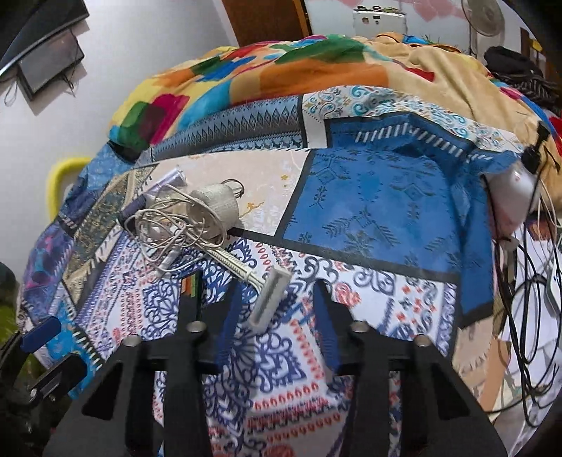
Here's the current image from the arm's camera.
the disposable razor at x=269, y=299 depth value = 11.6 cm
the flat black packet at x=190, y=292 z-depth = 13.8 cm
farther target (the surface at x=387, y=122, the surface at x=104, y=155) = The surface at x=104, y=155
the disposable razor at x=269, y=299 distance from the flat black packet at x=190, y=292 = 6.0 cm
the surface at x=315, y=184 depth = 17.0 cm
Distance (the surface at x=118, y=248, the surface at x=247, y=142) = 22.9 cm
estimated depth of the surface at x=151, y=269 = 16.9 cm
